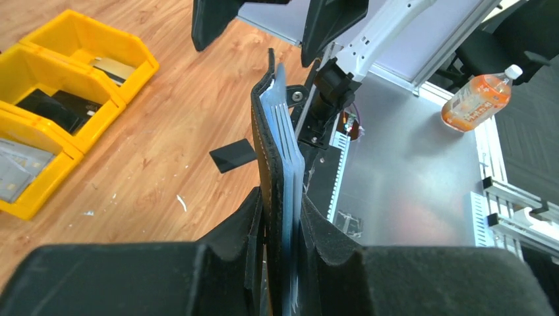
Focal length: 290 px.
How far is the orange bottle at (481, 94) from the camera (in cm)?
73.2
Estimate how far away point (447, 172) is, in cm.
71.7
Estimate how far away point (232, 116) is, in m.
0.611
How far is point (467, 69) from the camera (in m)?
2.053
